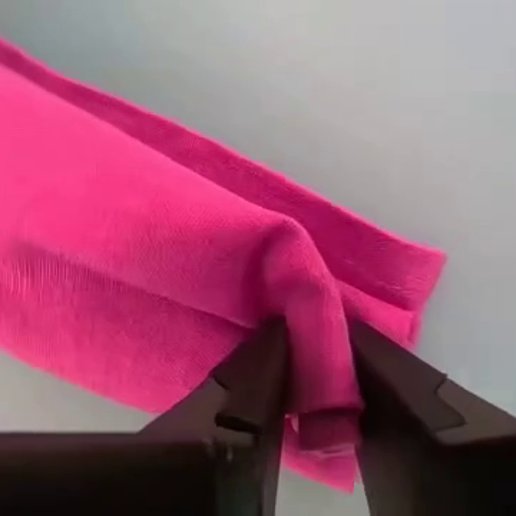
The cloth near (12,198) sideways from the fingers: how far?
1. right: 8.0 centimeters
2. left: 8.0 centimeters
2.
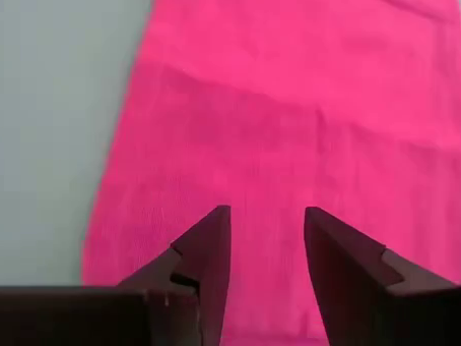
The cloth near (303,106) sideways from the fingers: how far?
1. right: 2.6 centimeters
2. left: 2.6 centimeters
1.
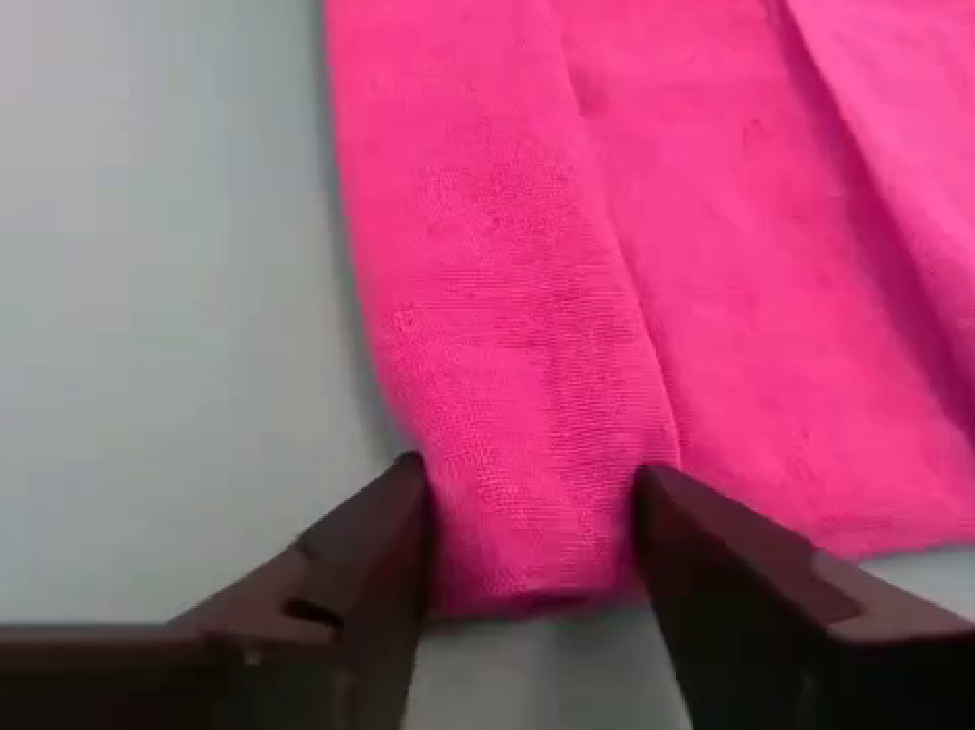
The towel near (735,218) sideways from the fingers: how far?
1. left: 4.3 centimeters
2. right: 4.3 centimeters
2.
